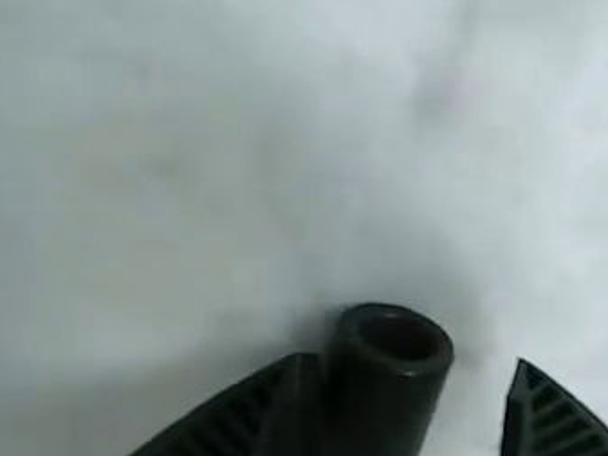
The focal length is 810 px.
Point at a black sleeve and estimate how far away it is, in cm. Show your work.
Pixel: (368, 446)
Edge pixels: (322, 407), (422, 443)
Size in pixels = √((422 - 322)² + (443 - 407)²) = 106 px
Actual size ≈ 1.6 cm
Distance = focal length × actual size / size in pixels = 810 × 1.6 / 106 = 12.2 cm
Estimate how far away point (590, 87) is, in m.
0.108
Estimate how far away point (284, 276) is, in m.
0.121
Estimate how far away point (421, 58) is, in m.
0.106
